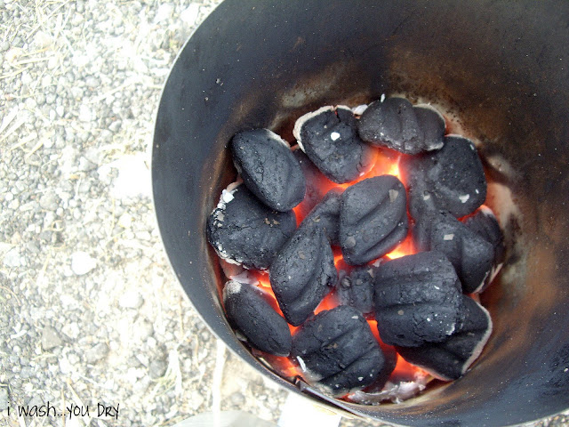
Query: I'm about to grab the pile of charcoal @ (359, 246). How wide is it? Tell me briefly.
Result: 18.1 centimetres wide.
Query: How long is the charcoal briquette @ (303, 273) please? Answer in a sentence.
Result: I'd guess 5.4 centimetres.
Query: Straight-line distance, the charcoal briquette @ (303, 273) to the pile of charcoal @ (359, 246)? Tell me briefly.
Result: approx 3.8 centimetres
